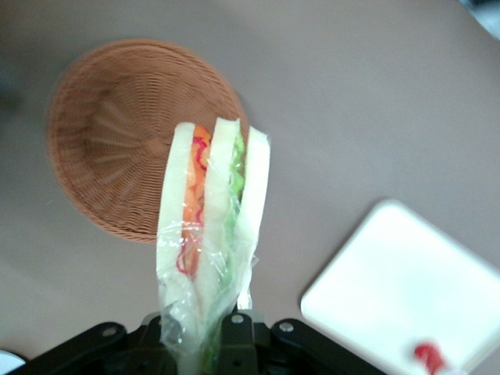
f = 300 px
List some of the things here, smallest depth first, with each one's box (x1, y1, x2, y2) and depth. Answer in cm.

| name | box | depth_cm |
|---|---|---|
| brown wicker basket | [47, 39, 248, 243] | 47.2 |
| white cutting board | [301, 200, 500, 375] | 55.9 |
| red object | [414, 343, 447, 375] | 58.7 |

